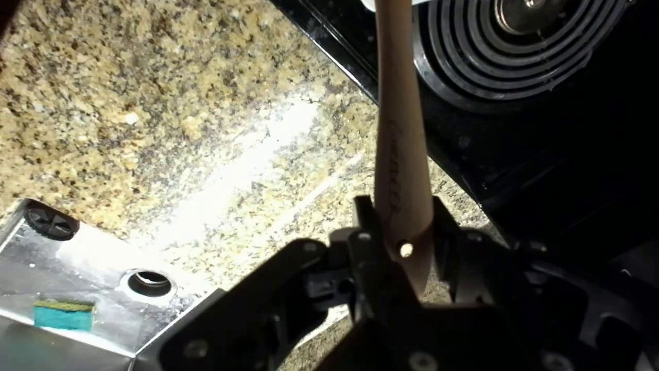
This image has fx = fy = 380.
| measured depth of point (57, 189) | 47.5 cm. |
| the slim light-brown wooden cooking stick at pixel (403, 144) range from camera | 15.0 cm. |
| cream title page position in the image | Not found. |
| point (564, 59) depth estimate | 37.3 cm. |
